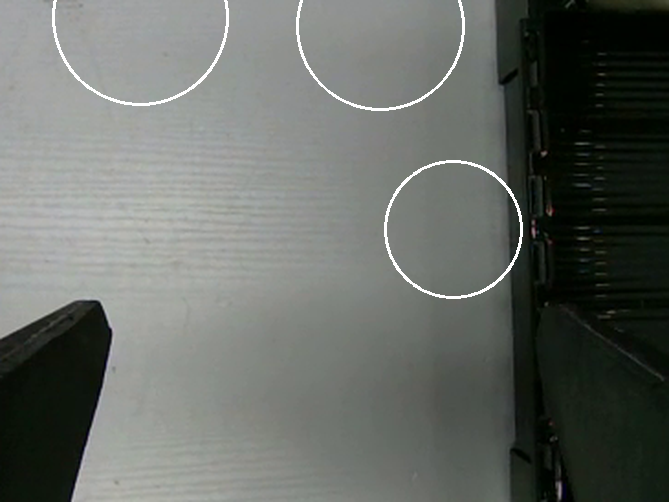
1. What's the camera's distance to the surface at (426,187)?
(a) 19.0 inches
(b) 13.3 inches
(b)
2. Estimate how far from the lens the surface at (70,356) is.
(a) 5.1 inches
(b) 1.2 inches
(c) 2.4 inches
(a)
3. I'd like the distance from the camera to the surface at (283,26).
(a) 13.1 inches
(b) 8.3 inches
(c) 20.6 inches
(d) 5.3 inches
(a)
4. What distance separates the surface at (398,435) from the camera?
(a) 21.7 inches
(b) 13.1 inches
(b)
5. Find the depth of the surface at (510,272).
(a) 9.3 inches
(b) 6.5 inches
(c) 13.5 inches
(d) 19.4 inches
(c)
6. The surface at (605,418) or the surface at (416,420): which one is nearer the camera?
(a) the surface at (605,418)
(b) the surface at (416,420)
(a)
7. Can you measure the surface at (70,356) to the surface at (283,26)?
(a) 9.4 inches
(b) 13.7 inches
(a)
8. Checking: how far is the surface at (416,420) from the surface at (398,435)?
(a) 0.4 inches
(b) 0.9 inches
(a)
